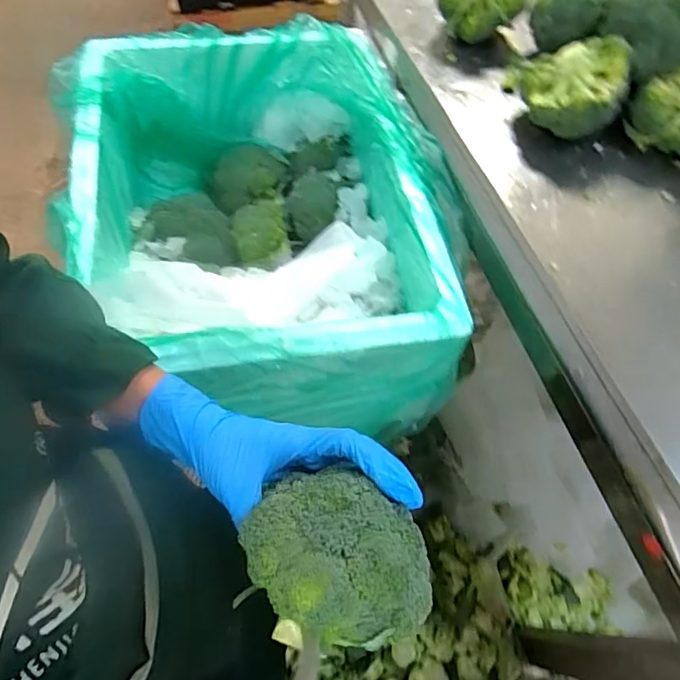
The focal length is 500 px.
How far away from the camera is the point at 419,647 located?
32.95 inches

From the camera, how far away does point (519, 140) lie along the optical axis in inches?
24.80

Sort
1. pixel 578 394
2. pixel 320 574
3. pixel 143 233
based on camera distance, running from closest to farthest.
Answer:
pixel 320 574
pixel 578 394
pixel 143 233

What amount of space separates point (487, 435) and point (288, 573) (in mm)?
758

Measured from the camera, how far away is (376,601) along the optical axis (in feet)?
0.891

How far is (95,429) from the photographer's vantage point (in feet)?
1.168

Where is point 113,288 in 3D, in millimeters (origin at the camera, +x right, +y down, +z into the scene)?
(-248, -57, 553)

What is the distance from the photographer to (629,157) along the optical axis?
1.981 feet

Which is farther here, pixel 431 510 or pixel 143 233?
pixel 431 510

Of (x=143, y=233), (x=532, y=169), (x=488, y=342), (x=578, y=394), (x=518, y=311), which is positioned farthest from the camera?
(x=488, y=342)

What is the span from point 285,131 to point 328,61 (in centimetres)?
15.9

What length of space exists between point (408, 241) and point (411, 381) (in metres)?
0.171

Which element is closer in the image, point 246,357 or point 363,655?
point 246,357

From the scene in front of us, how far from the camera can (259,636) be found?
0.591m

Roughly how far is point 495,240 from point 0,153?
68.36 inches

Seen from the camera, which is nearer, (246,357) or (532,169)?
(246,357)

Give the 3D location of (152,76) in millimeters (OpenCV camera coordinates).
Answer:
(-249, -351, 672)

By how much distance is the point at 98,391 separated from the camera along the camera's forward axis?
0.355 meters

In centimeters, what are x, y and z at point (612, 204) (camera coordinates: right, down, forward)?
(31.6, -15.7, 58.2)

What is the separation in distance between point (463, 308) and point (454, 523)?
0.534 metres

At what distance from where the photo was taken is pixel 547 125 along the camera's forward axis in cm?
59.4

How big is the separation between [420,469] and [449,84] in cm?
66.9

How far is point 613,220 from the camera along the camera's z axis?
1.886ft
